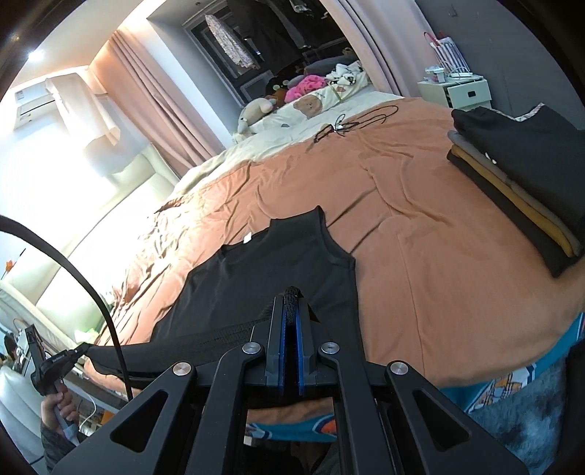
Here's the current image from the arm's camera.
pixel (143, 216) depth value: 49.4 inches
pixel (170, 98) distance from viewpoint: 43.9 inches
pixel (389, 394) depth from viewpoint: 2.3 inches
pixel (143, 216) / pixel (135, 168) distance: 16.1 inches
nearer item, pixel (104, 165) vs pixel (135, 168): Pixel (104, 165)
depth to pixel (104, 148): 42.8 inches
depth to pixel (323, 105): 50.8 inches
